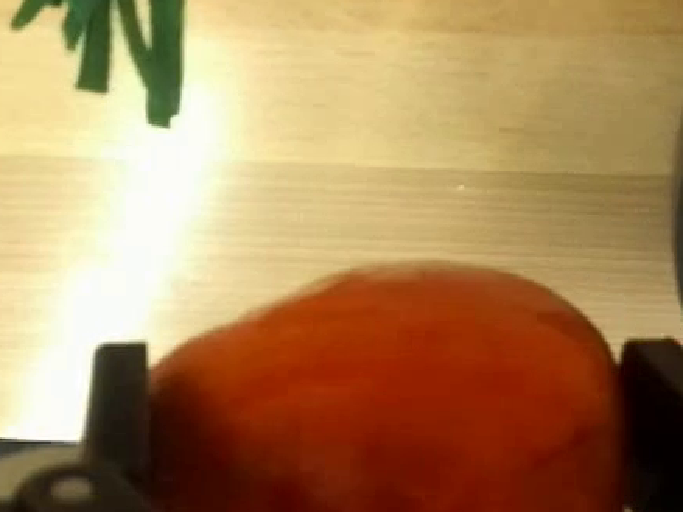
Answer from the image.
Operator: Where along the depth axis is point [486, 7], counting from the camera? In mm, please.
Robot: roughly 309 mm
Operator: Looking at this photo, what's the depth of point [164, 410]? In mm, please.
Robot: roughly 149 mm
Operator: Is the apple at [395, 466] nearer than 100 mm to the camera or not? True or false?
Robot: false
